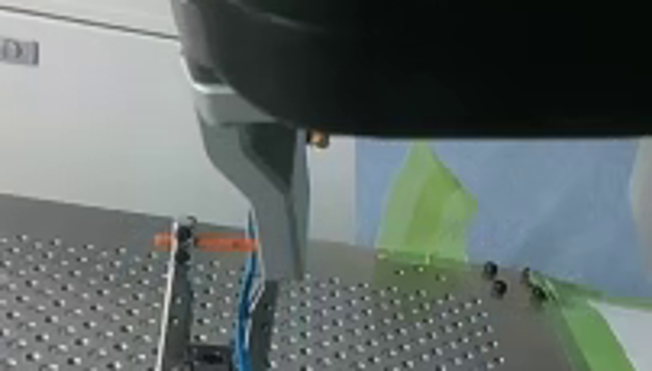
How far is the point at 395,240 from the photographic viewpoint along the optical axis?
73.8 centimetres

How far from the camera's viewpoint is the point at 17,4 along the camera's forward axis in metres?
1.100

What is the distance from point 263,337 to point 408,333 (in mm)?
316

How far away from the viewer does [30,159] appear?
1144 mm

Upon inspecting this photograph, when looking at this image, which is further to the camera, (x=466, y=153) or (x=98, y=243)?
(x=466, y=153)

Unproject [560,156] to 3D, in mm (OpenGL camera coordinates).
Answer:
(236, 30, -978)

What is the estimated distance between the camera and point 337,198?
44.22 inches

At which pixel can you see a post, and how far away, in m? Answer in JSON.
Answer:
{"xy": [175, 346], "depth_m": 0.293}

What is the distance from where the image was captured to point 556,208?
93.3 cm

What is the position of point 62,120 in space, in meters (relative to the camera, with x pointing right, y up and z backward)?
(-0.295, 0.072, -1.135)

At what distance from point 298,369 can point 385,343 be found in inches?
2.64

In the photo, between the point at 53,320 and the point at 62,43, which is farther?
the point at 62,43

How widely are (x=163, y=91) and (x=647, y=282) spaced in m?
0.575

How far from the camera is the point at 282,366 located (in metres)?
0.541

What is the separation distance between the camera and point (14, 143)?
113.9 centimetres

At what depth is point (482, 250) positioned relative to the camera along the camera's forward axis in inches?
35.43

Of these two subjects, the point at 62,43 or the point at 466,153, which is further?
the point at 62,43

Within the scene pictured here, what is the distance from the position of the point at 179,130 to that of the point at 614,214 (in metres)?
0.502
